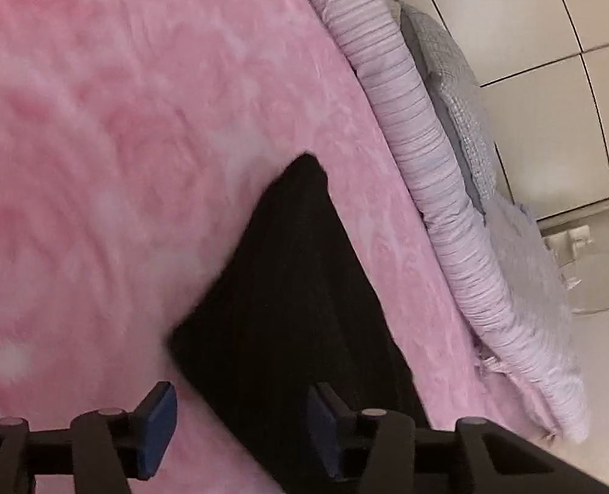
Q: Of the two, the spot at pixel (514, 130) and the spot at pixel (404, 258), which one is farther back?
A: the spot at pixel (514, 130)
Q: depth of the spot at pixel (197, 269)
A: 234 mm
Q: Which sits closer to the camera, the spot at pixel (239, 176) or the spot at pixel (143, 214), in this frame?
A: the spot at pixel (143, 214)
